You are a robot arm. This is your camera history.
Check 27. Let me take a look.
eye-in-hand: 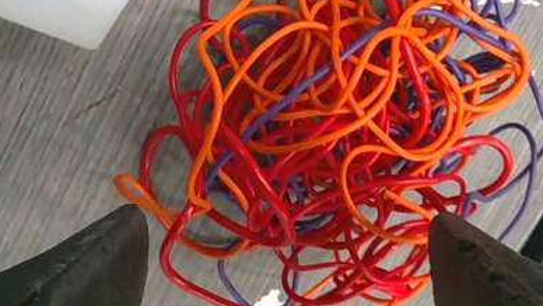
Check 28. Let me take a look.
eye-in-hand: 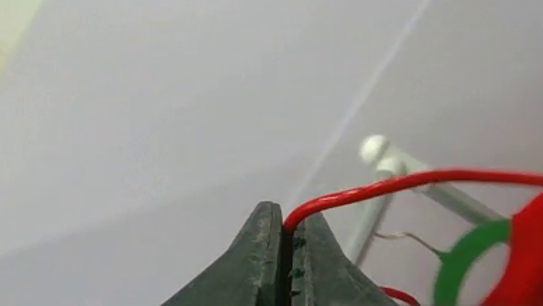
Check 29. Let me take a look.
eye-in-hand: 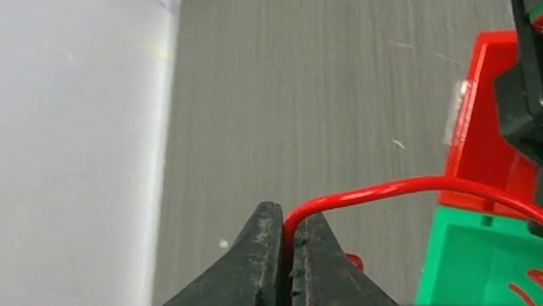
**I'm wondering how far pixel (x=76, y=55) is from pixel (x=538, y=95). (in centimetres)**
The segment joining pixel (x=538, y=95) and pixel (x=76, y=55) has a length of 60.9 cm.

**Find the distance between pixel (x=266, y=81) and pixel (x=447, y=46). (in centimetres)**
The distance from pixel (x=266, y=81) to pixel (x=447, y=46) is 20.4 cm.

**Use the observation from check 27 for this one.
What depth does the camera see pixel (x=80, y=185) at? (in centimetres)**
The camera's distance to pixel (x=80, y=185) comes out to 17.8 cm.

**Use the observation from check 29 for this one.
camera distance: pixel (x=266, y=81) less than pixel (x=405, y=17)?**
no

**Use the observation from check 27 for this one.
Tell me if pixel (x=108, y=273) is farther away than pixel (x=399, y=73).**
no

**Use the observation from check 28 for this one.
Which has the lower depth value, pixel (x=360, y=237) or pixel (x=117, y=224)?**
Checking pixel (x=360, y=237) against pixel (x=117, y=224), the one with less depth is pixel (x=360, y=237).

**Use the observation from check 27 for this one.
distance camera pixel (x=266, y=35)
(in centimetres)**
Pixel (x=266, y=35) has a depth from the camera of 17.8 cm.

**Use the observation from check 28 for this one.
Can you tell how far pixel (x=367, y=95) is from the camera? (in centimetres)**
Along the camera's viewing axis, pixel (x=367, y=95) is 64.8 cm out.

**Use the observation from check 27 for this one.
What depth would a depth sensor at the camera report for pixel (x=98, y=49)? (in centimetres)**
Looking through the camera, pixel (x=98, y=49) is about 16.7 cm away.

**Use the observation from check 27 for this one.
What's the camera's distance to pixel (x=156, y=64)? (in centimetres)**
From where the picture was taken, pixel (x=156, y=64) is about 17.4 cm away.

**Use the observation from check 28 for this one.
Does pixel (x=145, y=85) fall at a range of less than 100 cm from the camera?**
yes

